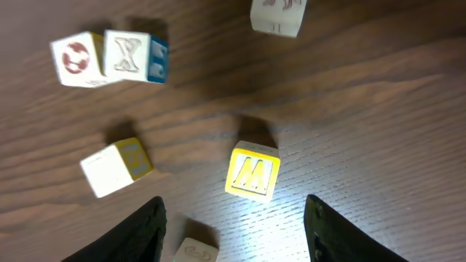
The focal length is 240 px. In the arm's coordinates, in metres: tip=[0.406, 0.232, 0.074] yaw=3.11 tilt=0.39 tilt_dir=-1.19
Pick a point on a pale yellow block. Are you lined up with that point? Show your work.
Pale yellow block: at (255, 161)
Spot straight below the gripper: (244, 180)
Error right in the image ~ 0.006 m
Error up in the image ~ 0.012 m
Image right, in the arm's axes = (cos(yaw), sin(yaw)) = (cos(3.11), sin(3.11)) = (-1.000, 0.032)
Image up, in the arm's axes = (-sin(yaw), cos(yaw)) = (-0.032, -1.000)
Move = error right * image right + error up * image up = 0.006 * (-1.000, 0.032) + 0.012 * (-0.032, -1.000) = (-0.006, -0.012) m
Target = tip + move = (0.406, 0.232) + (-0.006, -0.012) = (0.400, 0.220) m
Distance to move = sqrt((-0.006)**2 + (-0.012)**2) = 0.013 m
Lined up (within 0.02 m)? 0.013 < 0.02, so yes
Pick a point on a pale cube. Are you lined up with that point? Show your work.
Pale cube: at (76, 50)
Spot straight below the gripper: (244, 180)
Error right in the image ~ -0.112 m
Error up in the image ~ 0.082 m
Image right, in the arm's axes = (cos(yaw), sin(yaw)) = (cos(3.11), sin(3.11)) = (-1.000, 0.032)
Image up, in the arm's axes = (-sin(yaw), cos(yaw)) = (-0.032, -1.000)
Move = error right * image right + error up * image up = -0.112 * (-1.000, 0.032) + 0.082 * (-0.032, -1.000) = (0.109, -0.086) m
Target = tip + move = (0.406, 0.232) + (0.109, -0.086) = (0.515, 0.146) m
Distance to move = sqrt(0.109**2 + (-0.086)**2) = 0.139 m
Lined up (within 0.02 m)? 0.139 >= 0.02, so no
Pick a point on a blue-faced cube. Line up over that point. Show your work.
Blue-faced cube: at (136, 51)
Spot straight below the gripper: (244, 180)
Error right in the image ~ -0.070 m
Error up in the image ~ 0.080 m
Image right, in the arm's axes = (cos(yaw), sin(yaw)) = (cos(3.11), sin(3.11)) = (-1.000, 0.032)
Image up, in the arm's axes = (-sin(yaw), cos(yaw)) = (-0.032, -1.000)
Move = error right * image right + error up * image up = -0.070 * (-1.000, 0.032) + 0.080 * (-0.032, -1.000) = (0.067, -0.082) m
Target = tip + move = (0.406, 0.232) + (0.067, -0.082) = (0.473, 0.150) m
Distance to move = sqrt(0.067**2 + (-0.082)**2) = 0.106 m
Lined up before moving (within 0.02 m)? 0.106 >= 0.02, so no
